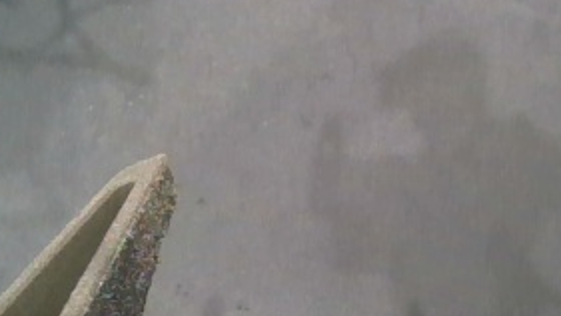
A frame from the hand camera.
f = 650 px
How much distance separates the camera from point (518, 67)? It's roughly 36.3 centimeters from the lens.
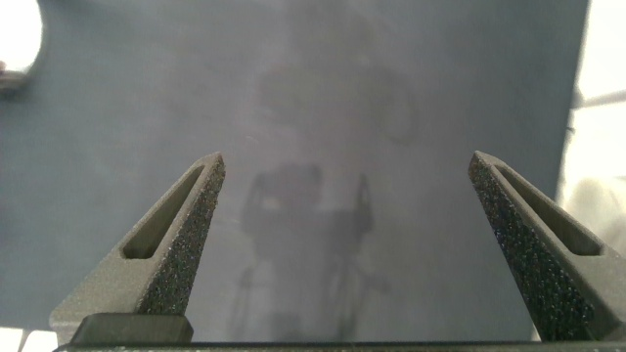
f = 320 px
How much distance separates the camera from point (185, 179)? It's roughly 10.4 centimeters from the lens.
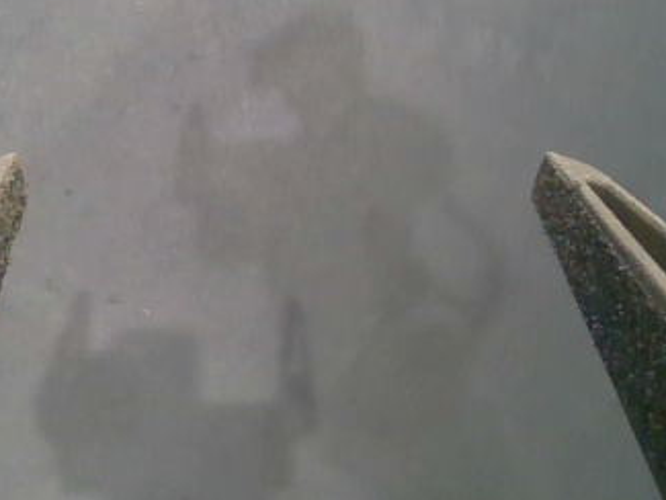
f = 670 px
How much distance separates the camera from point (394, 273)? It's roughly 35.5 centimeters from the lens.
